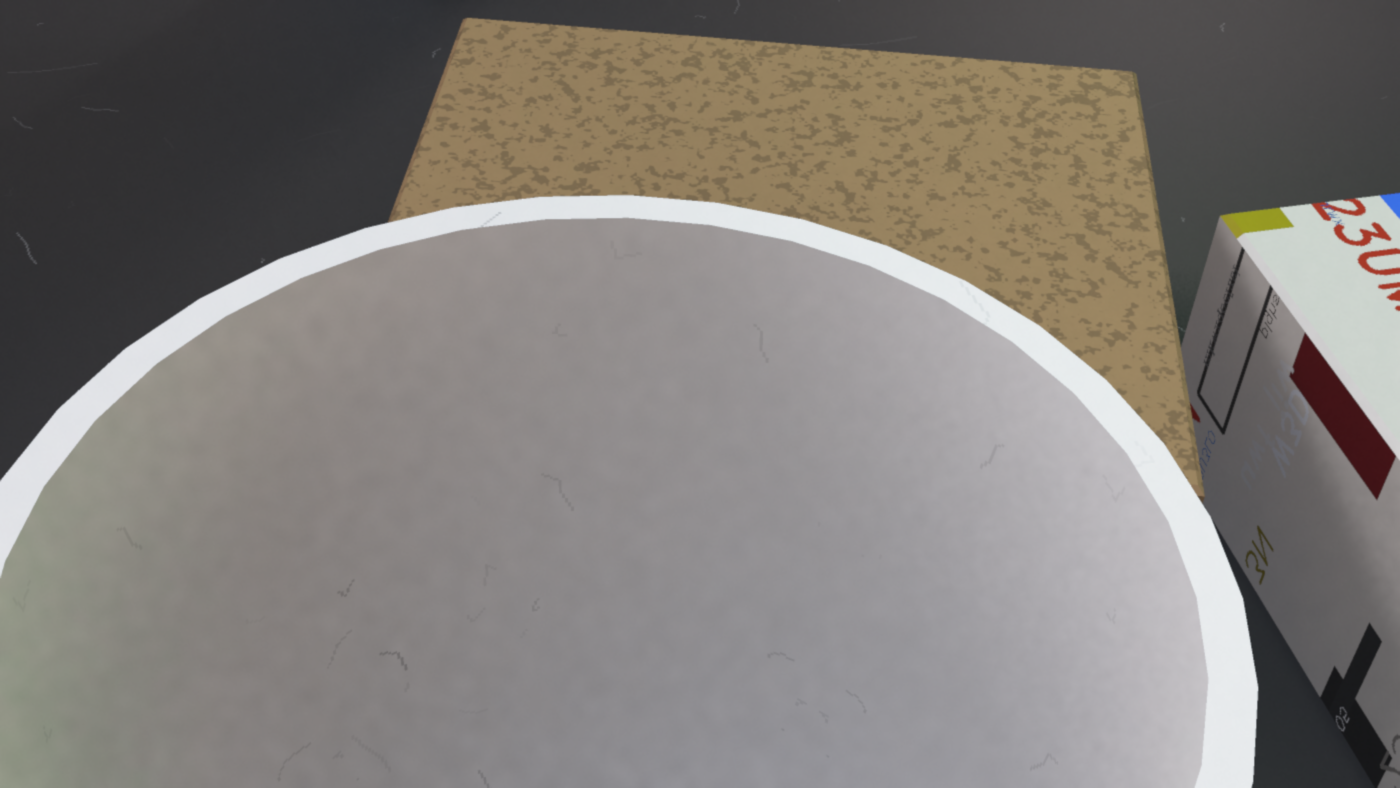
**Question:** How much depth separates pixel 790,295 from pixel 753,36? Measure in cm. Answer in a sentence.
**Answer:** The difference in camera distance, pixel 753,36 minus pixel 790,295, is 19.5 centimetres.

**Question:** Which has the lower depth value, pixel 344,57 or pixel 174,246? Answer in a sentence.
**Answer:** Pixel 344,57 and pixel 174,246 differ in depth, and the closer of them is pixel 174,246.

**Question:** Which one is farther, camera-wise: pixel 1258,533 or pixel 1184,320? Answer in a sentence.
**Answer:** Seen from the camera, of pixel 1258,533 and pixel 1184,320 the further one is pixel 1184,320.

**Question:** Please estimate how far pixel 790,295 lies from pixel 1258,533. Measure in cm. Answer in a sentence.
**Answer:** A straight line from pixel 790,295 to pixel 1258,533 would be 11.7 centimetres long.

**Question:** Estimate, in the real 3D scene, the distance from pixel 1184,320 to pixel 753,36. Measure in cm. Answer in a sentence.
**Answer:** Measured in 3D, the distance from pixel 1184,320 to pixel 753,36 is 10.5 centimetres.

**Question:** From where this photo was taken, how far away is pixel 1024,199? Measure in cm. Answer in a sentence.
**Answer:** Pixel 1024,199 appears at a camera distance of 21.9 centimetres.

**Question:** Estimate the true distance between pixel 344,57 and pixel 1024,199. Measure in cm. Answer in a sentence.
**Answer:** distance from pixel 344,57 to pixel 1024,199 is roughly 15.7 centimetres

